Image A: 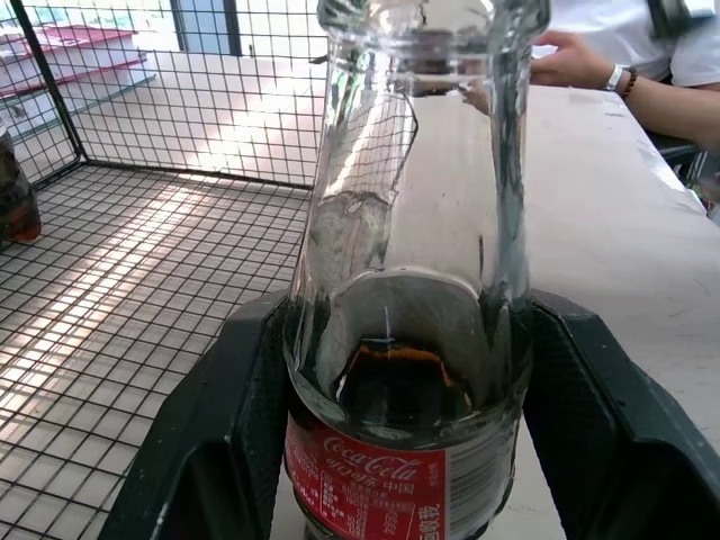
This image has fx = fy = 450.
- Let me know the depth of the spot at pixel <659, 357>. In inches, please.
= 8.2
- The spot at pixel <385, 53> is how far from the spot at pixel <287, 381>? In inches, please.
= 2.2
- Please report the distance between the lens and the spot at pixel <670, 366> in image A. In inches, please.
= 8.1
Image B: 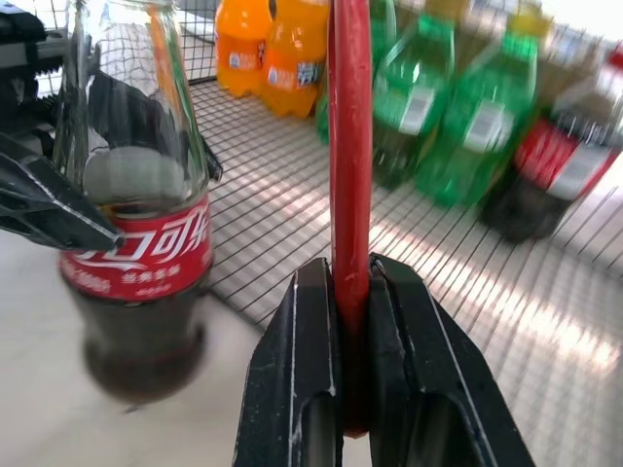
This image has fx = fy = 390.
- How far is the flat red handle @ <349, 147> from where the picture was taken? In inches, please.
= 2.5
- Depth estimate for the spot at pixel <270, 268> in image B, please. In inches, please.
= 10.1
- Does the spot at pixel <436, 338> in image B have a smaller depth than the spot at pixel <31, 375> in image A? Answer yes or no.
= yes
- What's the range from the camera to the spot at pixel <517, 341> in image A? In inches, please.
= 3.0
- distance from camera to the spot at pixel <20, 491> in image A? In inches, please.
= 6.3
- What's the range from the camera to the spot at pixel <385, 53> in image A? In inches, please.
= 2.6
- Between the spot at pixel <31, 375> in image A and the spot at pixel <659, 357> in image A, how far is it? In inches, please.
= 11.5
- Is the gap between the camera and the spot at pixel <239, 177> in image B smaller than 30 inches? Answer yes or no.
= yes
